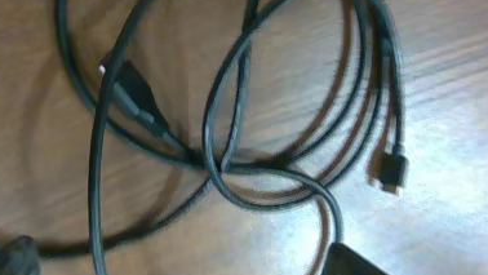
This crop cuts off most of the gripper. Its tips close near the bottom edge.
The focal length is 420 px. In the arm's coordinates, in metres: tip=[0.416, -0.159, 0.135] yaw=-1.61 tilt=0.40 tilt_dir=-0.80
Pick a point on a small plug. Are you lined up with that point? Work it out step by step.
Small plug: at (134, 101)
Spot straight below the gripper: (115, 132)
Gap right in the image ≈ 0.010 m
Gap up in the image ≈ 0.017 m
Image right, in the arm's axes = (cos(yaw), sin(yaw)) = (cos(-1.61), sin(-1.61)) = (-0.039, -0.999)
Image up, in the arm's axes = (-sin(yaw), cos(yaw)) = (0.999, -0.039)
Move = gap right × image right + gap up × image up = 0.010 × (-0.039, -0.999) + 0.017 × (0.999, -0.039) = (0.017, -0.011) m
Target = tip + move = (0.416, -0.159) + (0.017, -0.011) = (0.433, -0.170) m
Length of the move = √(0.017² + (-0.011)²) = 0.02025 m
Lined up (within 0.02 m)? 0.02025 ≥ 0.02, so no
